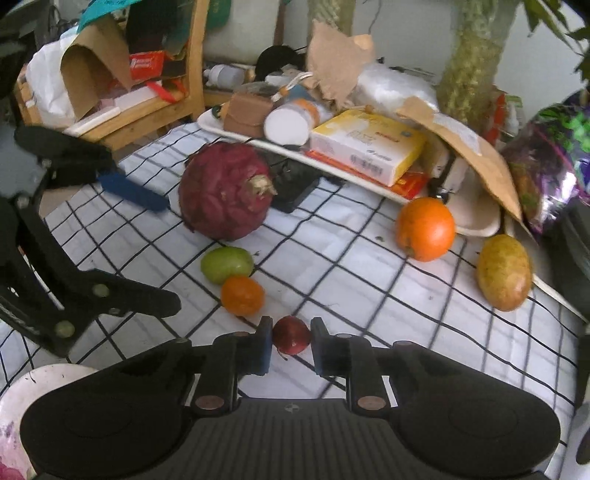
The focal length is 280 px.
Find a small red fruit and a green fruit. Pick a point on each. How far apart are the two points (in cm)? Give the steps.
Small red fruit: pixel (291, 333), depth: about 14.3 cm
Green fruit: pixel (227, 264), depth: about 18.9 cm
Offset in the image plane: about 5.7 cm
Depth offset = 18.9 - 14.3 = 4.6 cm
Straight-line distance = sqrt(offset in the image plane^2 + depth offset^2) = sqrt(5.7^2 + 4.6^2) = 7.3 cm
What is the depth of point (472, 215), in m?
0.250
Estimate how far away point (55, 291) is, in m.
0.085
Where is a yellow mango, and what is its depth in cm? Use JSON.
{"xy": [505, 273], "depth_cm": 16.5}
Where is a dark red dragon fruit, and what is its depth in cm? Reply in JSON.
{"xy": [225, 192], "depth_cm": 18.4}
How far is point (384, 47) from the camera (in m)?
0.675
